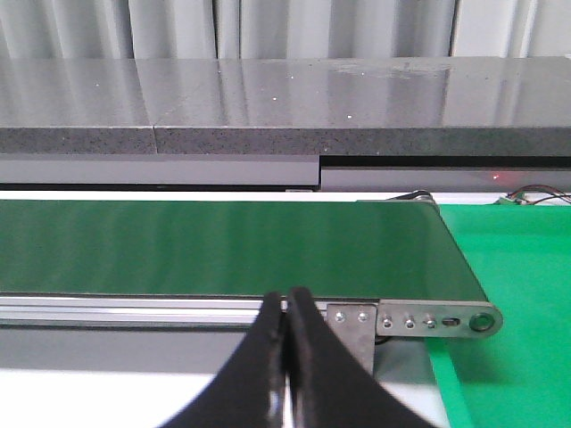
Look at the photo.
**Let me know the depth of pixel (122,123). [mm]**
Close to 598 mm.

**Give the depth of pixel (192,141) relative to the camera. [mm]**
I'd say 585 mm.

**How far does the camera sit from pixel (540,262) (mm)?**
Roughly 449 mm from the viewpoint.

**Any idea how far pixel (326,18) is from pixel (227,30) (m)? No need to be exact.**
About 0.26 m apart.

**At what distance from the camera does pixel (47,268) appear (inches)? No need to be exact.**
The depth is 13 in.

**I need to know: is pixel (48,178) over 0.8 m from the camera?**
No

